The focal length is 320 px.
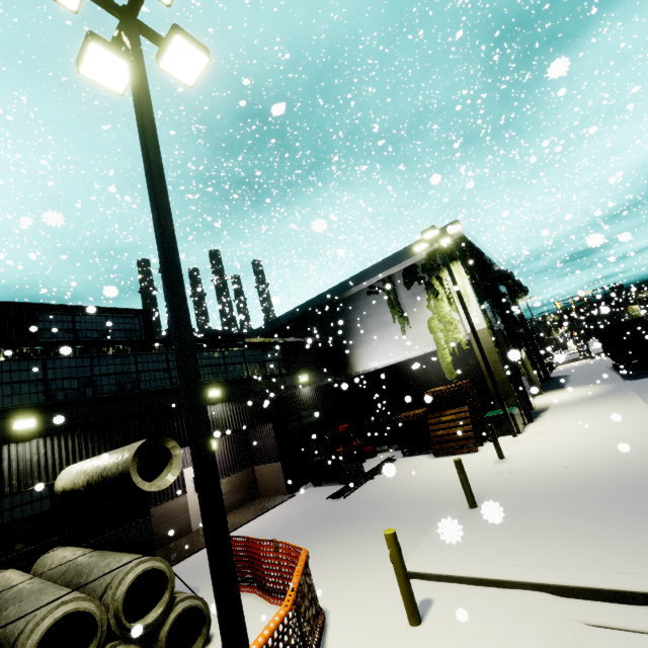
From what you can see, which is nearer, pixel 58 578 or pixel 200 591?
pixel 58 578

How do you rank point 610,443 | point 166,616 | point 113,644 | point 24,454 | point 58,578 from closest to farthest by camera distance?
point 113,644 < point 166,616 < point 58,578 < point 24,454 < point 610,443

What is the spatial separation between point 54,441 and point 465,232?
1971cm

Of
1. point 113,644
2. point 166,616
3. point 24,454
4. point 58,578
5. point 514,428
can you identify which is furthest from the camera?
point 514,428

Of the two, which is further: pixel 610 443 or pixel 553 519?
pixel 610 443

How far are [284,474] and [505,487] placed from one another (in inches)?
391

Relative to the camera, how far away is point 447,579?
5.80 m

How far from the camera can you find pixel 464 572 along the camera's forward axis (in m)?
5.65

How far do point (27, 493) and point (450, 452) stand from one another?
14723 mm

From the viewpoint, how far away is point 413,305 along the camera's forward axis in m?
19.2

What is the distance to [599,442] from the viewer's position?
10203mm

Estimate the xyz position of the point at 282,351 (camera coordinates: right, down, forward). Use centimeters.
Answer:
(-234, 159, 1847)

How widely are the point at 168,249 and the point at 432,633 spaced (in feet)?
21.3

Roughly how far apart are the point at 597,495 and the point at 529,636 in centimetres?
430

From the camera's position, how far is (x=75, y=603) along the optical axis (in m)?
4.84

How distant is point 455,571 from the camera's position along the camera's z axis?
5.75m

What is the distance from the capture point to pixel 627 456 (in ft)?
28.4

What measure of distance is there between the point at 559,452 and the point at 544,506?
13.7 feet

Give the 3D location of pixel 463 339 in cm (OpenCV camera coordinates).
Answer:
(748, 84, 1741)

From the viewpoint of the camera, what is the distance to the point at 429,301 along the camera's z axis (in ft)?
60.8

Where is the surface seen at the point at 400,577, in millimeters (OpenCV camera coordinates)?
(1209, 4012, 5125)

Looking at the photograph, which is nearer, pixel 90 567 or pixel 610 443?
pixel 90 567

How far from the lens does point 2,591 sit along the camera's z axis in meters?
6.09
